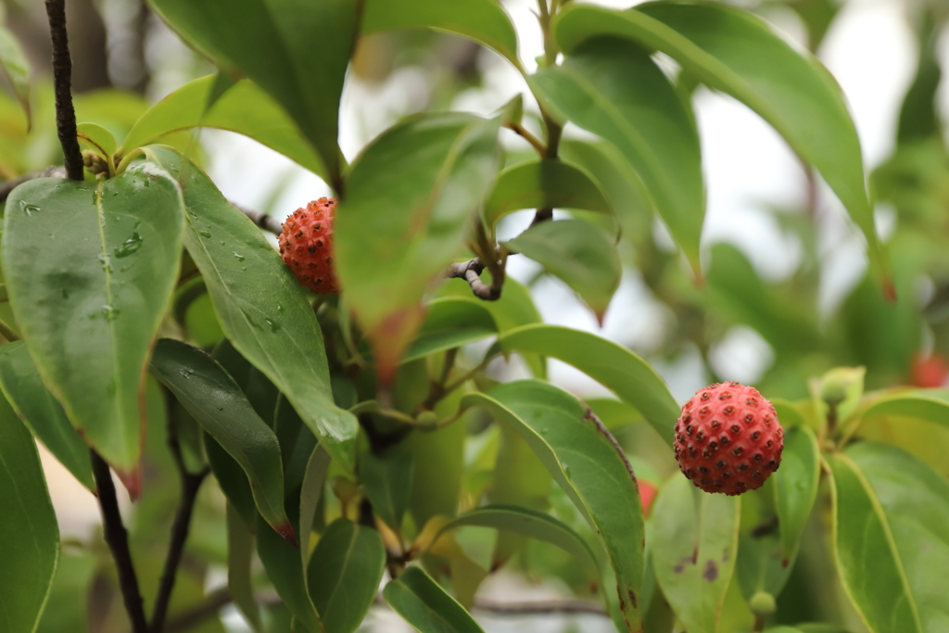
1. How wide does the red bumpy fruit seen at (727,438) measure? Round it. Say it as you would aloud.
two centimetres
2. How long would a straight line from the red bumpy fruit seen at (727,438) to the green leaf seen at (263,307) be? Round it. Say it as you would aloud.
nine centimetres
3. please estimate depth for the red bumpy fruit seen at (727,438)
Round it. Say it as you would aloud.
twenty-one centimetres
